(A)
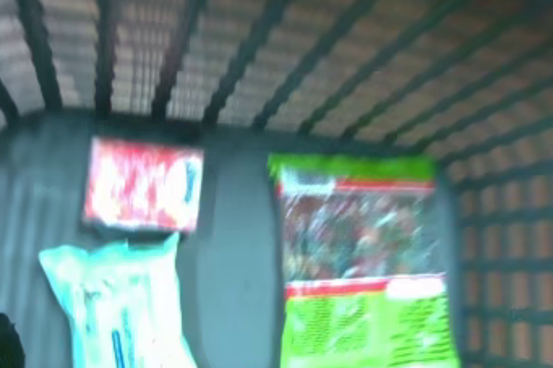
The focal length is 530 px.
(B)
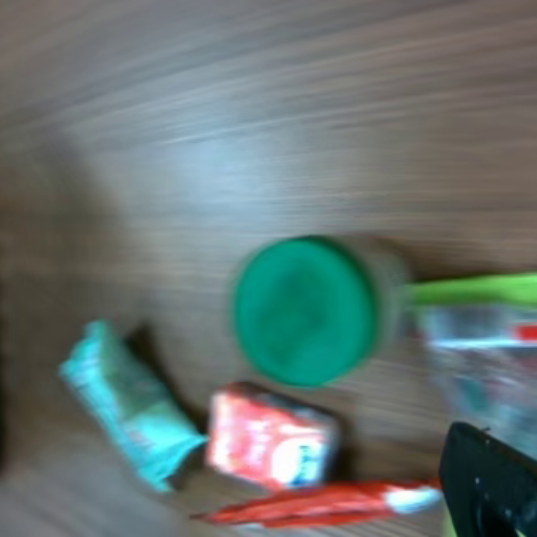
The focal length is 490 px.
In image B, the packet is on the left.
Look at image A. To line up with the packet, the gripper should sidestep left.
